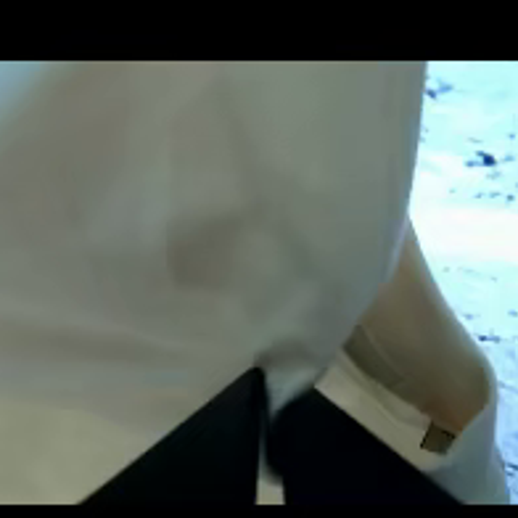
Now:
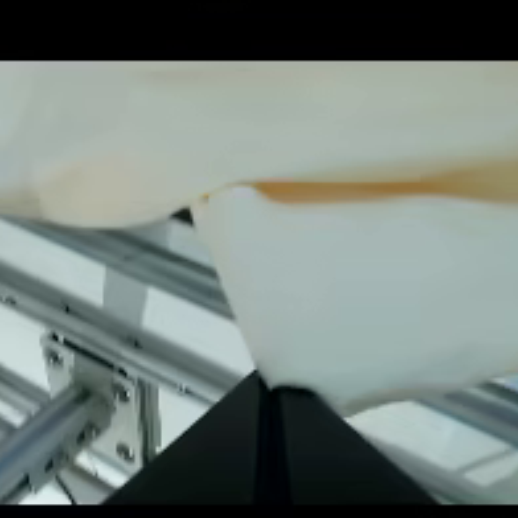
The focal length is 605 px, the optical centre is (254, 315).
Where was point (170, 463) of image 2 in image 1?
on the gripper
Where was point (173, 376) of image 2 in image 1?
out of view
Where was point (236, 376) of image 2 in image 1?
out of view
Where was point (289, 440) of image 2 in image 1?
on the gripper
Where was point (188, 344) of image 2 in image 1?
out of view
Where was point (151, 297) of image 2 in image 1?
out of view
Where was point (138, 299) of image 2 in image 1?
out of view
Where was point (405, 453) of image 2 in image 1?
out of view
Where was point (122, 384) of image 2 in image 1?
out of view
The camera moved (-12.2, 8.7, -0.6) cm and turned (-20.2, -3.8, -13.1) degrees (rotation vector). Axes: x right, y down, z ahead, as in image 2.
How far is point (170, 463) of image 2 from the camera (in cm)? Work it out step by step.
In image 1: it moves with the camera, so can't triangulate
Depth ≈ 10.9 cm
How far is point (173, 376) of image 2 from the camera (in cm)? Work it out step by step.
In image 1: out of view, so can't triangulate
Depth ≈ 44.0 cm
